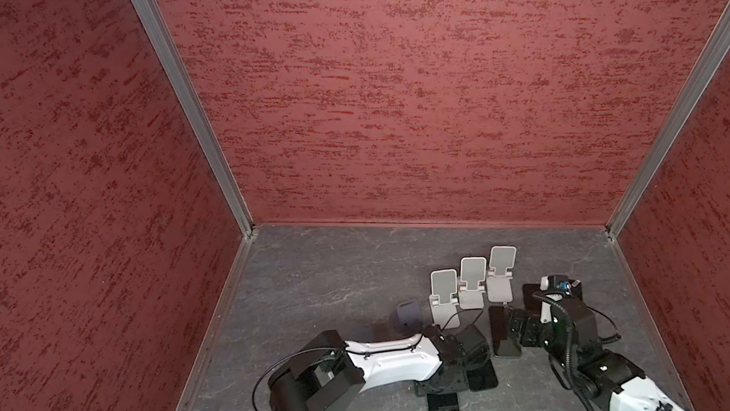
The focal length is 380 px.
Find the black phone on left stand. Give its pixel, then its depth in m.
(496, 333), 0.980 m
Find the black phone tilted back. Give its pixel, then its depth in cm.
(490, 378), 90.4 cm
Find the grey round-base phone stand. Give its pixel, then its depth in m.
(408, 314), 0.955 m
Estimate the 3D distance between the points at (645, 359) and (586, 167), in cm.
53.8
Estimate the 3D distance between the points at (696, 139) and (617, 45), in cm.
30.4
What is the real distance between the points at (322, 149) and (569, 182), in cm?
71.6
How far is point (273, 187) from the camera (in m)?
1.157
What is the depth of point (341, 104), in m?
0.943
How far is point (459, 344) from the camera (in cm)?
71.9
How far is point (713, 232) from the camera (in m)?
0.866
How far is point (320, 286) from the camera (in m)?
1.090
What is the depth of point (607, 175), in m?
1.114
